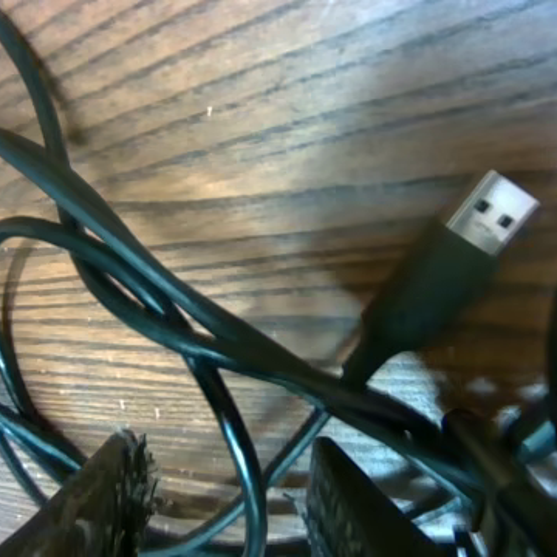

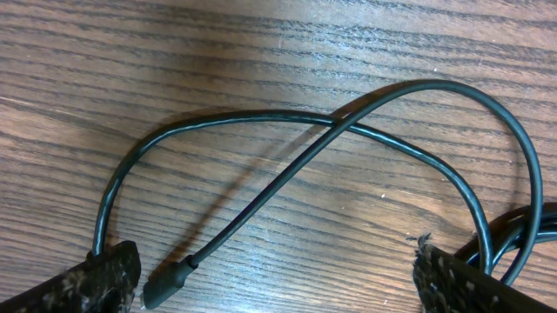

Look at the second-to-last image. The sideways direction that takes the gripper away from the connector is left.
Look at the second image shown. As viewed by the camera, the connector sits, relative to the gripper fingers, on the left.
